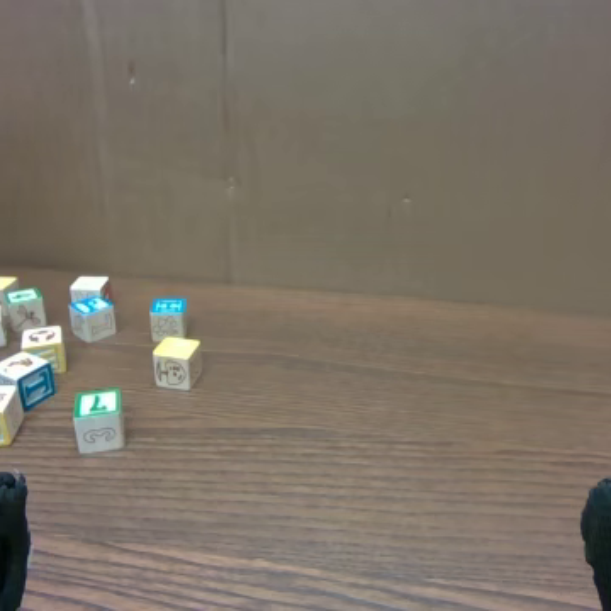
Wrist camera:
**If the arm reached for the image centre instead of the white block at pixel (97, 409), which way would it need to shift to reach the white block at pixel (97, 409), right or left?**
left

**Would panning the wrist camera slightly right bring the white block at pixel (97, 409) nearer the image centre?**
no

